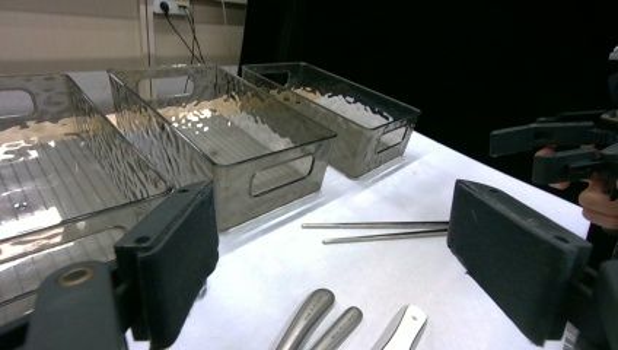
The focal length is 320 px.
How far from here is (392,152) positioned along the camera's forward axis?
0.48m

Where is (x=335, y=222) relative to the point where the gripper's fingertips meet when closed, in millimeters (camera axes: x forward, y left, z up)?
(232, -20, -44)

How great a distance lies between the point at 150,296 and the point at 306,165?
29.1 cm

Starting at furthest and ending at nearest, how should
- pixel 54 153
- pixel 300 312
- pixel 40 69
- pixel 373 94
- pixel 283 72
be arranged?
pixel 40 69
pixel 283 72
pixel 373 94
pixel 54 153
pixel 300 312

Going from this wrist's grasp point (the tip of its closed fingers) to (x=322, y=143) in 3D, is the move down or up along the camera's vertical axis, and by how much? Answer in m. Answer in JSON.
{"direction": "up", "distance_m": 0.041}

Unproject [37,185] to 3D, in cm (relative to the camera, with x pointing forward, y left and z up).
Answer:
(29.9, 25.9, -1.0)

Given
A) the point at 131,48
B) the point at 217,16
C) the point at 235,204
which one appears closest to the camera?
the point at 235,204

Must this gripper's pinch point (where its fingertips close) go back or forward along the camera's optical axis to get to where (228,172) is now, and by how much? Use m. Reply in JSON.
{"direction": "forward", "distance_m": 0.150}

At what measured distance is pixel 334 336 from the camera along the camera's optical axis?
0.23 m

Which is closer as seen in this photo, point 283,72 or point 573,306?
point 573,306

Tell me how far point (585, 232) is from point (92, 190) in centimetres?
60.0

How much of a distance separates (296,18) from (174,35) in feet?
2.03

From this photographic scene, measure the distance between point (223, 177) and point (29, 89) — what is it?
0.852 ft

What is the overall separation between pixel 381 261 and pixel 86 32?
4.653 feet

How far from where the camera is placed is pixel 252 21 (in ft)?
4.34

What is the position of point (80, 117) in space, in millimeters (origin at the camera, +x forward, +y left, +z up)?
(355, 258, 66)

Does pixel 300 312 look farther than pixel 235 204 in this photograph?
No

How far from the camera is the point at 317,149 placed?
0.34 meters

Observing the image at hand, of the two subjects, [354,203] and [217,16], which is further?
[217,16]

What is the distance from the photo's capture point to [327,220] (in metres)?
0.35

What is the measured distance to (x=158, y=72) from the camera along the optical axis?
0.44 meters

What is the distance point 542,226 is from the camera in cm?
7.2

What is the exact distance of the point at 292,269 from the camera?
28.0cm

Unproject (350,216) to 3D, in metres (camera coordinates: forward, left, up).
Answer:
(0.359, -0.047, -0.047)

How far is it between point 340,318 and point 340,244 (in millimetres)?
83

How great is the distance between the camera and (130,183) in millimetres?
282

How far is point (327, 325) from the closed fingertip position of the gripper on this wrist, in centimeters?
16.6
